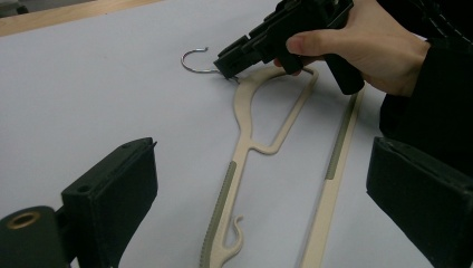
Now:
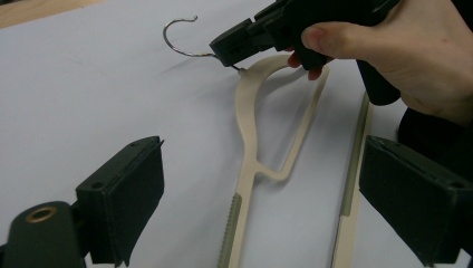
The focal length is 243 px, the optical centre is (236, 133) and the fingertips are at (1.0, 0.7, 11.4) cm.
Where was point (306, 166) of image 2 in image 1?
[295, 141]
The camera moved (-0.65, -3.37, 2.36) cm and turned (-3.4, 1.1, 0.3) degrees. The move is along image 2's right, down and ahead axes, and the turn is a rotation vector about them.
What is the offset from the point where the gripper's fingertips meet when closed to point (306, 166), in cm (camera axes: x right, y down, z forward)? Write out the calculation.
In image 1: (295, 141)
Lens distortion: small
Corrected for the turn = (295, 141) rotated by (3.4, -1.1, -0.3) degrees = (290, 126)
Disparity in y = 126 - 166 = -40 px
Pixels from centre = 126 - 133 = -7 px
Depth = (focal length * move down - pixels from centre * move ahead) / disparity = (243 * (-3.37) - (-7) * 2.36) / (-40) = (-818.91 - (-16.52)) / (-40) = -802.39 / (-40) = 20.1 cm
Right of the camera = (x - centre x) * depth / focal length = (306 - 236) * 20.1 / 243 = 5.8 cm
Down from the camera = (y - centre y) * depth / focal length = (166 - 133) * 20.1 / 243 = 2.7 cm
Offset = (right, down, depth) - fingertips = (5.8, 2.7, 20.1) - (1.0, 0.7, 11.4) = (4.8, 2.0, 8.7) cm
Would the fingertips close on that exact spot? no
